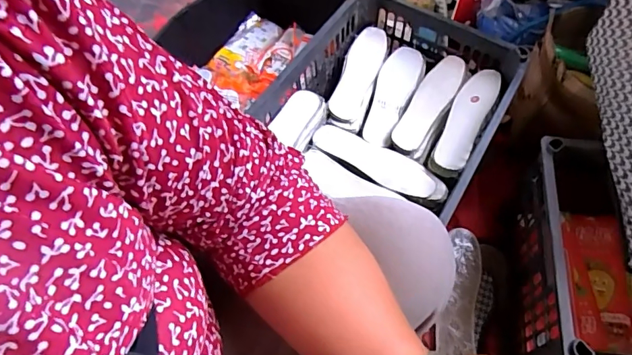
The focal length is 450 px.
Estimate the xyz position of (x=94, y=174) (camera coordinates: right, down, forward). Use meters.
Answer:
(-0.103, -0.001, 0.224)

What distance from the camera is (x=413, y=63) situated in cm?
85.4

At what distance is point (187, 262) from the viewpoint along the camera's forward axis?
12.83 inches

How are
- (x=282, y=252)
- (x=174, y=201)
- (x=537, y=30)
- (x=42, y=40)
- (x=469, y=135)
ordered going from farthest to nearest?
(x=537, y=30), (x=469, y=135), (x=282, y=252), (x=174, y=201), (x=42, y=40)

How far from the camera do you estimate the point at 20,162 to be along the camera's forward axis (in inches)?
7.59

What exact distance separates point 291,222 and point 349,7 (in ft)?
1.95

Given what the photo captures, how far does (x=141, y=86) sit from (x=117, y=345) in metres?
0.13

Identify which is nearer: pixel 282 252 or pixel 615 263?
pixel 282 252

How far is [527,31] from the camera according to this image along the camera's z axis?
35.30 inches

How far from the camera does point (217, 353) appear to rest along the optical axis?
0.36 meters

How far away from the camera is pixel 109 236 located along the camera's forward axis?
23.5 centimetres

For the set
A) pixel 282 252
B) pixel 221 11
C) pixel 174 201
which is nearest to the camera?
pixel 174 201

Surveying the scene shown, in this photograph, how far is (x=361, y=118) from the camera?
0.82 m

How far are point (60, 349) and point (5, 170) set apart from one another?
7.6 centimetres

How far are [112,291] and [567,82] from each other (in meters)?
0.75

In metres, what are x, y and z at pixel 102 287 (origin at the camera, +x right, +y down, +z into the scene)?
(-0.101, 0.053, 0.227)

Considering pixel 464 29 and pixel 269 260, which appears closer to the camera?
pixel 269 260

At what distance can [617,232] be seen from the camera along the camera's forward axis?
0.78m

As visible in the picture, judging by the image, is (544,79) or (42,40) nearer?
(42,40)

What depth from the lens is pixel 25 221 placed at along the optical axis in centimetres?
19.7

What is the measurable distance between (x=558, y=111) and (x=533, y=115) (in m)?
0.06

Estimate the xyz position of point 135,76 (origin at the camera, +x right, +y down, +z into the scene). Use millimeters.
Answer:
(-91, -51, 241)

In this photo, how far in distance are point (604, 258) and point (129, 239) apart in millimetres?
809
